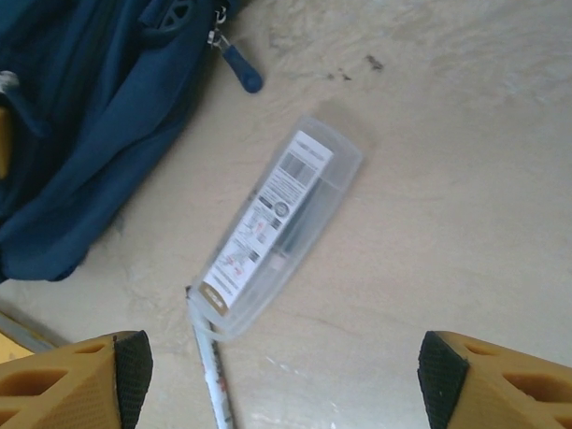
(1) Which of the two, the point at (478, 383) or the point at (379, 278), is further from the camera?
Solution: point at (379, 278)
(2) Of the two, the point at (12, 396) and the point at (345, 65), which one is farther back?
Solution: point at (345, 65)
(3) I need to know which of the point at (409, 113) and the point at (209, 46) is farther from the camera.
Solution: point at (209, 46)
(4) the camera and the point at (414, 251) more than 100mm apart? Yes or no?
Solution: yes
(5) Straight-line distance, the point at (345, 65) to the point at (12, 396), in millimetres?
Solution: 197
